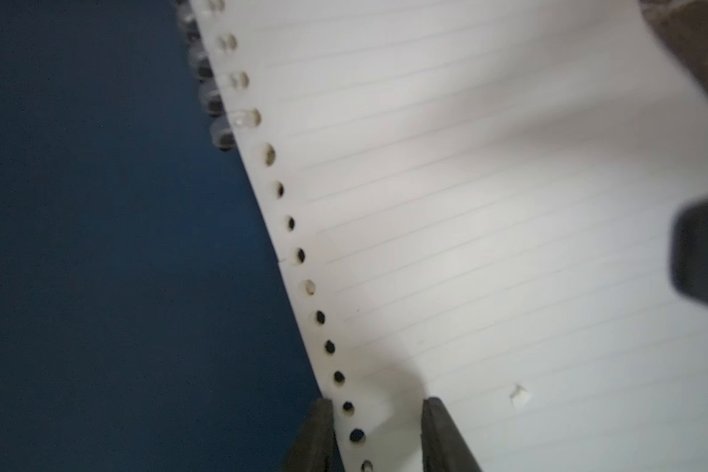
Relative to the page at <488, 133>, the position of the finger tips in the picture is lower.
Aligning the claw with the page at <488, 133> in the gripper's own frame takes 1 in to the right and 3 in up.
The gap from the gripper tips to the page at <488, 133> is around 4 in.
